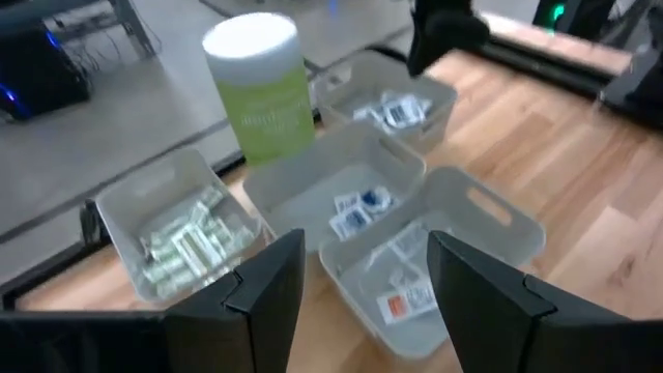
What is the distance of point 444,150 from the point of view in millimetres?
517

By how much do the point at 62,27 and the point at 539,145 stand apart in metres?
3.196

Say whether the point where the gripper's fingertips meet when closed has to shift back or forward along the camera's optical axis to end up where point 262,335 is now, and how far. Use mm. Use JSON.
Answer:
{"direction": "back", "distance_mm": 45}

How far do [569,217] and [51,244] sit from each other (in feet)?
6.580

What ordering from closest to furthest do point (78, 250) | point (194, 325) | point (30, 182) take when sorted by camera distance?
1. point (194, 325)
2. point (78, 250)
3. point (30, 182)

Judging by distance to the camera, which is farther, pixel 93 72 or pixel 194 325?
pixel 93 72

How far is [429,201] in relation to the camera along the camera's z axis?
42.3 cm

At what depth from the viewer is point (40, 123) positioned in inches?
88.26

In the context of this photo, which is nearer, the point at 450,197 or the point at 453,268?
the point at 453,268

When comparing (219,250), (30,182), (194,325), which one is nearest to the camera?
(194,325)

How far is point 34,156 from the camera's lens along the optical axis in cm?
201.2

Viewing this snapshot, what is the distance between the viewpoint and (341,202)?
0.458 meters

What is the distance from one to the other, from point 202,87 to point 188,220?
2186 mm

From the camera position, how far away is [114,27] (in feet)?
9.218

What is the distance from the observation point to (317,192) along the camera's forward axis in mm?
481

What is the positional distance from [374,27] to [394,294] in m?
2.716

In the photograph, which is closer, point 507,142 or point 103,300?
point 103,300

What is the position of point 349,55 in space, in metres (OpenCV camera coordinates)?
(0.113, -0.962, 2.410)

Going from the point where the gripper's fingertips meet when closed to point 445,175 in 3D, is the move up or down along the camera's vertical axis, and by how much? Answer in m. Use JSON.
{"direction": "up", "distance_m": 0.035}

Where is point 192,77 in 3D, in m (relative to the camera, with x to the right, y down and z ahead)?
(-1.049, -0.828, 2.468)

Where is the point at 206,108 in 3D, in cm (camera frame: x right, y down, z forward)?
(-83.2, -52.8, 218.7)

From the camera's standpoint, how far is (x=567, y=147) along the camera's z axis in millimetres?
497

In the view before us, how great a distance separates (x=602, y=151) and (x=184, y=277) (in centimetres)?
59.0

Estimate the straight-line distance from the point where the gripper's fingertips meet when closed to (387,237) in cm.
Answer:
31.3

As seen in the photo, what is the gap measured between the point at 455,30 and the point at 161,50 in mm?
3090

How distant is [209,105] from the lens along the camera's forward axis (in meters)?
2.201

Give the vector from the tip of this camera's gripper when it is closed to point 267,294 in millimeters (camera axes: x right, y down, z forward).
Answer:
(-23, 2, -43)
